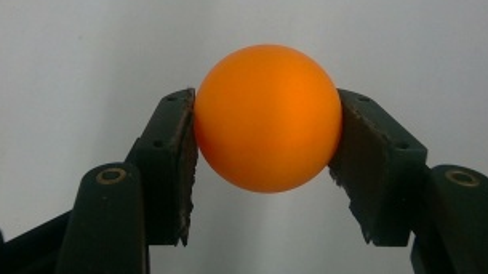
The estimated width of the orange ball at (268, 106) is 3 cm.
